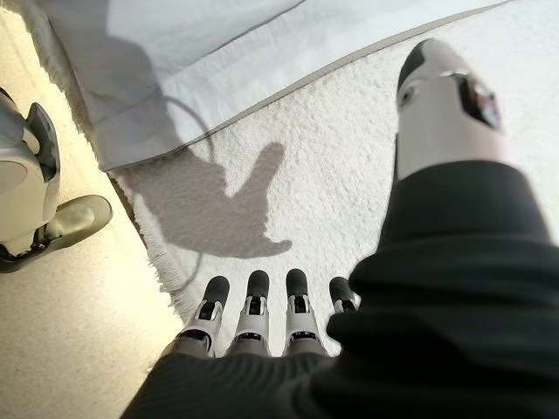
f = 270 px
(1) Compute the depth of the spot at x=15, y=258 in camera coordinates. Give it in inches. Use a full sentence.
Solution: The estimated depth of the spot at x=15, y=258 from the camera is 15.2 in.
